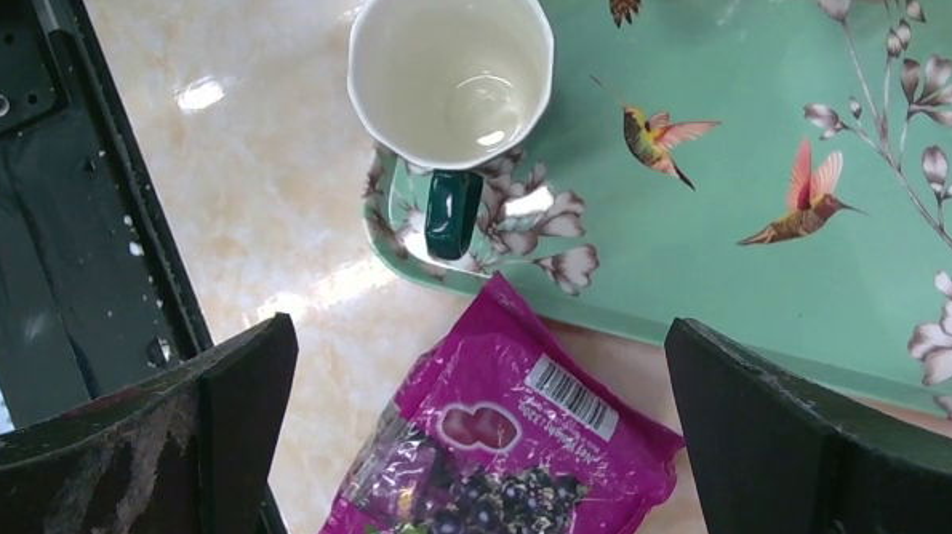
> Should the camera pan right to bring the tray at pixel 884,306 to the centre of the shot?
Yes.
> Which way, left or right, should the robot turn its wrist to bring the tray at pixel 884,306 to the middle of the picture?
Right.
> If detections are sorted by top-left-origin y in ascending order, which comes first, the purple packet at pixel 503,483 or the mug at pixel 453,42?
The mug.
